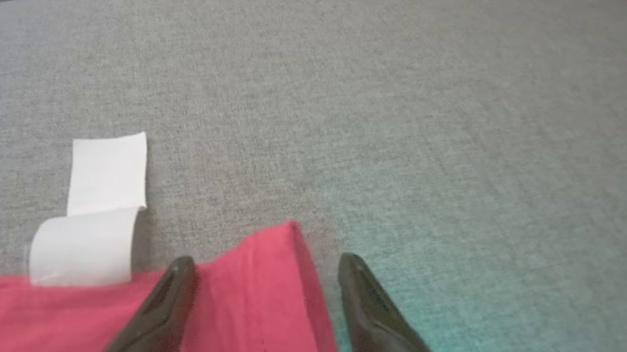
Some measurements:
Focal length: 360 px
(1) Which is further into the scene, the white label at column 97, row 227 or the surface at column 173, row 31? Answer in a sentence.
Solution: The farther one is the surface at column 173, row 31.
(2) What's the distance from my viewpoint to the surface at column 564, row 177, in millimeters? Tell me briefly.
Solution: Close to 145 mm.
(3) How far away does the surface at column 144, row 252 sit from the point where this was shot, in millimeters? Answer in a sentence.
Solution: That's 99 mm.
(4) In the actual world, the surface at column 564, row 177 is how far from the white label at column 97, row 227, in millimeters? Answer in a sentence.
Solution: It's about 162 mm.
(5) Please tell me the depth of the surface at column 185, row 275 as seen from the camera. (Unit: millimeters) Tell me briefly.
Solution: About 89 mm.
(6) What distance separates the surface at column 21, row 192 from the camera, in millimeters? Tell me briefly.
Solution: About 104 mm from the camera.
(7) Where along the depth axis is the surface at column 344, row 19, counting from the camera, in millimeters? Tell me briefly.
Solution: Roughly 195 mm from the viewpoint.
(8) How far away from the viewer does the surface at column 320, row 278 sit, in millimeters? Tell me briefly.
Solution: 104 mm from the camera.
